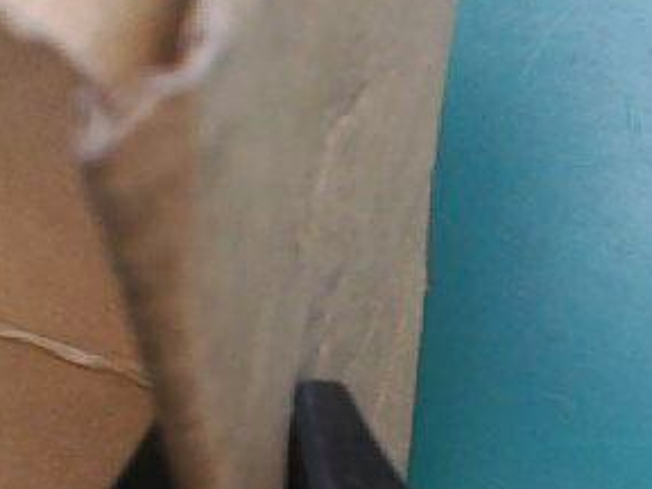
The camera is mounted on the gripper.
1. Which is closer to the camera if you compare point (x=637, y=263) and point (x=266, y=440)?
Point (x=266, y=440)
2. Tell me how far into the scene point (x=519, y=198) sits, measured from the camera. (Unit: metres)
0.266 m
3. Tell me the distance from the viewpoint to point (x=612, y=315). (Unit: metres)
0.258 m
